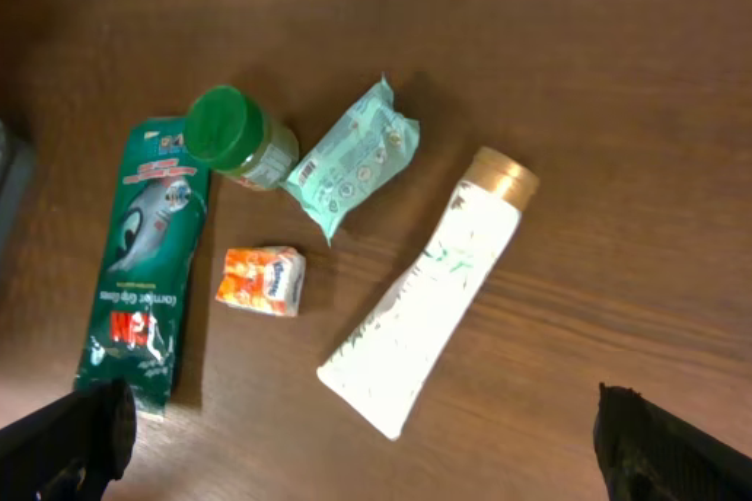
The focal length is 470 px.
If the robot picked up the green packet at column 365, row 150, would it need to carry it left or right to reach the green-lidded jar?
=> left
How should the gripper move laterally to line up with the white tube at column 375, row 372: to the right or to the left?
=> right
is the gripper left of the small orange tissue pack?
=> no
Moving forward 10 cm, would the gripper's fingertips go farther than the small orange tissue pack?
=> no
